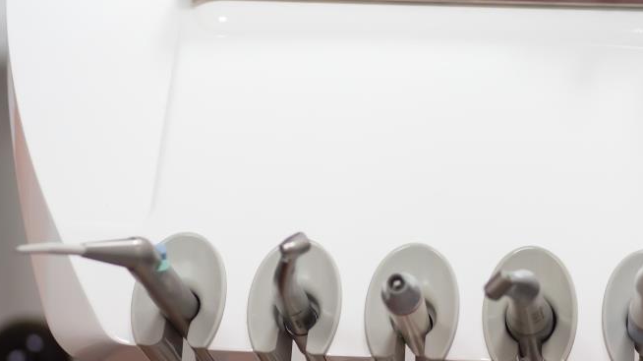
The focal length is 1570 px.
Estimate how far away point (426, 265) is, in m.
0.93
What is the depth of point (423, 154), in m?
0.95
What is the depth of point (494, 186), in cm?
94.1
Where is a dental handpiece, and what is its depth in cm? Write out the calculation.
Location: (141, 270)
Endpoints: (19, 246), (200, 305)
Size in pixels = √((200 - 19)² + (305 - 246)²) = 190 px
Physical size ≈ 10.8 cm
Depth = focal length · physical size / size in pixels = 1570 · 10.8 / 190 = 89.2 cm
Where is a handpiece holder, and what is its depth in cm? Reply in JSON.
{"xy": [619, 322], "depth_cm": 91.2}
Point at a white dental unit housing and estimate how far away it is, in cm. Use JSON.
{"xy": [448, 138], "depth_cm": 95.5}
